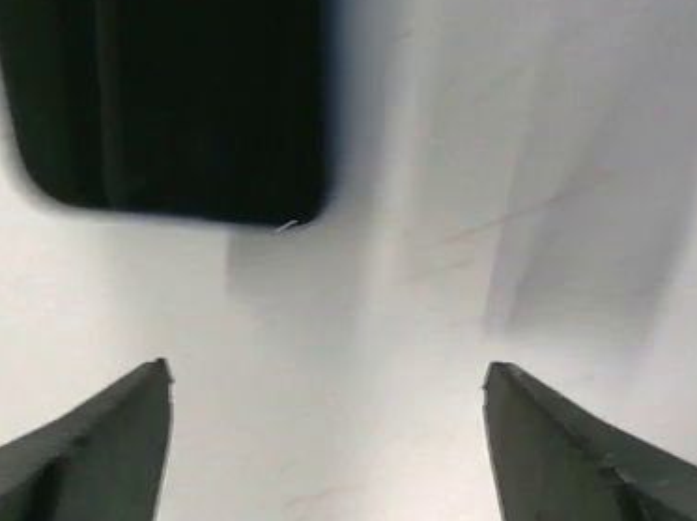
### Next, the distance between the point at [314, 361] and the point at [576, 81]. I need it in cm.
8.6cm

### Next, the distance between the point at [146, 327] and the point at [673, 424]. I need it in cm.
12.5cm

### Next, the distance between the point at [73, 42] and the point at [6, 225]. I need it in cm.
5.7cm

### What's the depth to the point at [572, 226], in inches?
5.7in

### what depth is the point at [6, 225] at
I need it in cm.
17.6cm

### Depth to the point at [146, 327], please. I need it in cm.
18.1cm

